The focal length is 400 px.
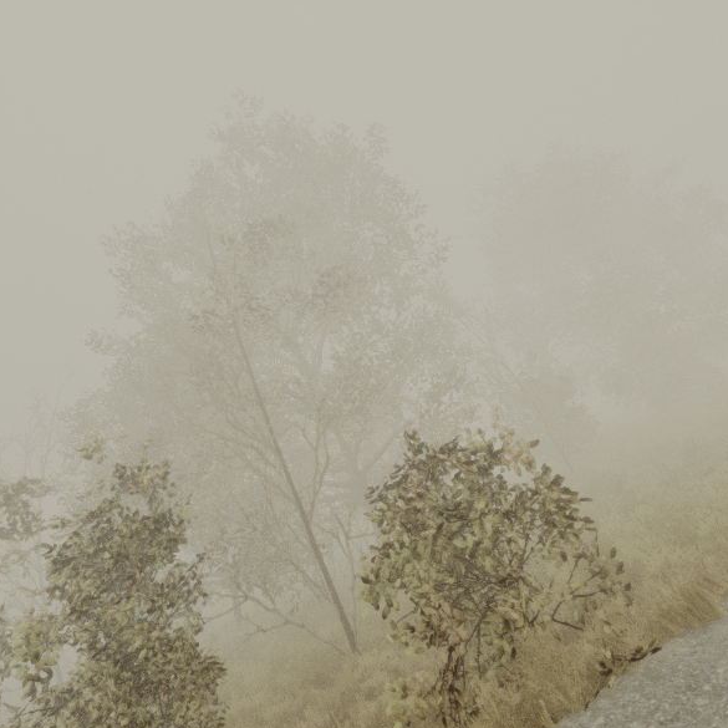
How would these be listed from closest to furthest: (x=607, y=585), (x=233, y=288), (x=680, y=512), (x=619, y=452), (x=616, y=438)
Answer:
1. (x=607, y=585)
2. (x=680, y=512)
3. (x=233, y=288)
4. (x=619, y=452)
5. (x=616, y=438)

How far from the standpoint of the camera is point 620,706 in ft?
11.6

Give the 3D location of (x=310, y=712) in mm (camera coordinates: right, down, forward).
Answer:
(-874, 5598, 6392)

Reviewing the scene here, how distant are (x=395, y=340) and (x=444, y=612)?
43.1 feet

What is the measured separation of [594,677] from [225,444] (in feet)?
27.2

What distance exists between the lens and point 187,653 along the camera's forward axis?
15.7ft

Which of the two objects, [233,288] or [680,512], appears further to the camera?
[233,288]

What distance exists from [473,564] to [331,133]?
53.3ft

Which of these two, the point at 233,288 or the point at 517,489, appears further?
the point at 233,288

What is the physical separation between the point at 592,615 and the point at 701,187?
93.2 feet

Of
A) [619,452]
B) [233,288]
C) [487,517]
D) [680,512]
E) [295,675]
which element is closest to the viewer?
[487,517]

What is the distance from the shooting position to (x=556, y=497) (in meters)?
5.04

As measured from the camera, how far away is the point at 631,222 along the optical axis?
26.4m

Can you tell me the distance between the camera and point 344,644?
9427 millimetres

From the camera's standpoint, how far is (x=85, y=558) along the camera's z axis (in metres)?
5.37

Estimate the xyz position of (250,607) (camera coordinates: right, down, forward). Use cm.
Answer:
(-586, 1251, 2032)

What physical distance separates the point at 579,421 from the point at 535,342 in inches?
357

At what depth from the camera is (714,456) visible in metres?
10.4

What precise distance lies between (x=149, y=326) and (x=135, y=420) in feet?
13.2

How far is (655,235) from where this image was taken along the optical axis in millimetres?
26137

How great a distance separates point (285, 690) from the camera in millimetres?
7299

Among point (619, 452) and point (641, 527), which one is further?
point (619, 452)

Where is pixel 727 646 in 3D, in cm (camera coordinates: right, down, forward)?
(326, 254, 368)
